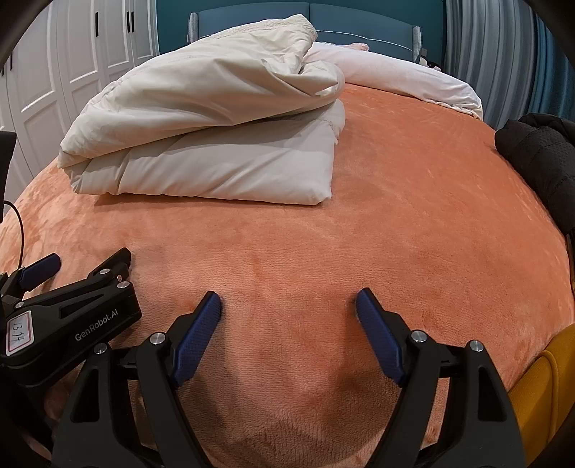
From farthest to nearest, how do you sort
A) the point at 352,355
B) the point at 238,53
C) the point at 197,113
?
the point at 238,53 → the point at 197,113 → the point at 352,355

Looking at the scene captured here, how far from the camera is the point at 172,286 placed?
121 millimetres

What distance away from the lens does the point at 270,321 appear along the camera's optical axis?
109mm

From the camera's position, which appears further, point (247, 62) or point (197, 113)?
point (197, 113)

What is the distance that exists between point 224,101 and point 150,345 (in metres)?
0.134

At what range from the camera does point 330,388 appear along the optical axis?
0.277 ft

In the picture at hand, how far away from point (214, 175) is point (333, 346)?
0.449 ft

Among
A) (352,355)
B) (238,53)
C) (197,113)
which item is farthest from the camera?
(238,53)

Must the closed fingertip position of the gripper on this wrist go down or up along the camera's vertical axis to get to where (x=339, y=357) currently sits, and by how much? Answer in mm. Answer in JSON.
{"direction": "down", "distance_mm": 24}

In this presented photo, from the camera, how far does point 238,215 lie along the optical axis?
165 mm

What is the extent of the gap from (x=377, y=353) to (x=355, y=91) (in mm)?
732

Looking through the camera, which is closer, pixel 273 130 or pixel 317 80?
pixel 317 80

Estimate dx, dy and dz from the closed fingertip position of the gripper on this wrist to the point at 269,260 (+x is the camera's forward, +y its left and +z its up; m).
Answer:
(0.007, 0.012, 0.020)

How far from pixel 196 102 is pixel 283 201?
0.096 m

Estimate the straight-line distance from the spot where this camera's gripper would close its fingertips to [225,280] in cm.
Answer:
3.9

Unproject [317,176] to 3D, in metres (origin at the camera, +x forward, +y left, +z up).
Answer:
(0.162, -0.023, 0.043)

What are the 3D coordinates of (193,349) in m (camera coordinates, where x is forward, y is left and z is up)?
(0.075, 0.037, -0.046)

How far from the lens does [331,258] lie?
0.452 ft

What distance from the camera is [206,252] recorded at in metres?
0.139

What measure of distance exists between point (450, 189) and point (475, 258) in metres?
0.103

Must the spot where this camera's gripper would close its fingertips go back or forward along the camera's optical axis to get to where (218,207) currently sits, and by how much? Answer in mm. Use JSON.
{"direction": "forward", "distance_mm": 42}

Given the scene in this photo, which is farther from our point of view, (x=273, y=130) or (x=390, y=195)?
(x=390, y=195)

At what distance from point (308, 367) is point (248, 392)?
0.031 meters

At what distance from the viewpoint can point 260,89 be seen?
0.110m

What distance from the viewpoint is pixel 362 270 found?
0.131 meters

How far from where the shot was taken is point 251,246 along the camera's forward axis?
14.4 centimetres

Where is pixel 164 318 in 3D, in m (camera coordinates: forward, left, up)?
(0.106, 0.070, -0.048)
